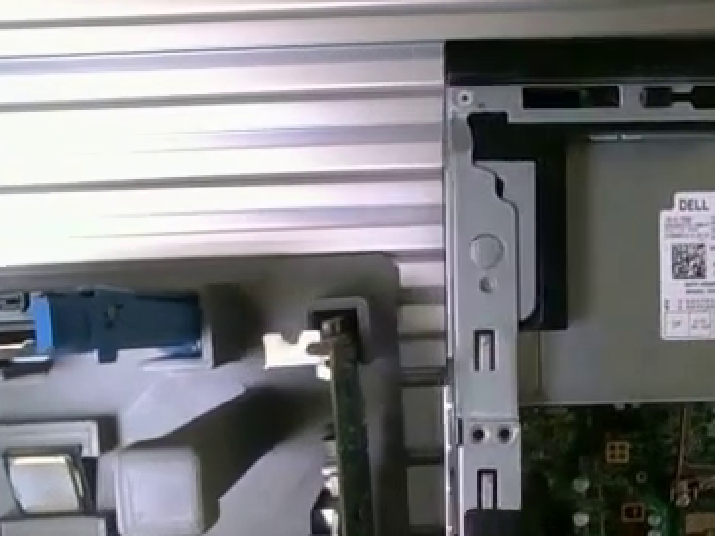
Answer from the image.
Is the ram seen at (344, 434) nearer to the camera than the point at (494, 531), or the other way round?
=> The point at (494, 531)
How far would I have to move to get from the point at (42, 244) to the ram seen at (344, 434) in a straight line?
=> 19 centimetres
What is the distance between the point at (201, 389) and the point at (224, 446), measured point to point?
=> 10 centimetres
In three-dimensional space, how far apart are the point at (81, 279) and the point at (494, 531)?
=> 29 centimetres
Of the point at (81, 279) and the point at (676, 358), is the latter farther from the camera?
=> No
